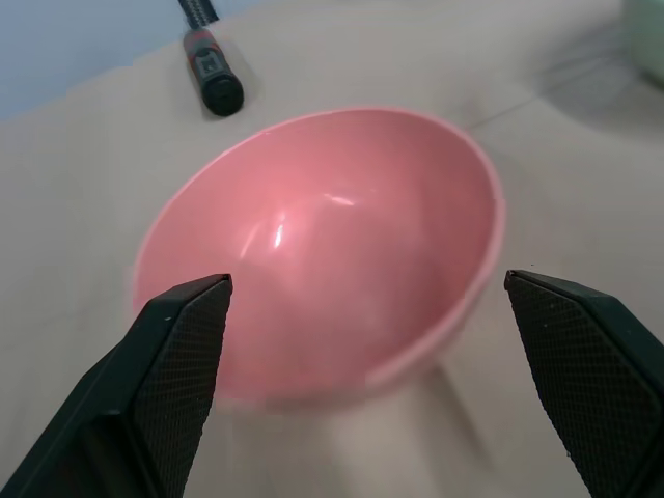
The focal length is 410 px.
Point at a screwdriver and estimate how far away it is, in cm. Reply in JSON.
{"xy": [212, 76], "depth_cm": 35.7}
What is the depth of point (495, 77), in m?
0.276
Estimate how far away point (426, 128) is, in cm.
17.8
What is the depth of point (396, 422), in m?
0.149
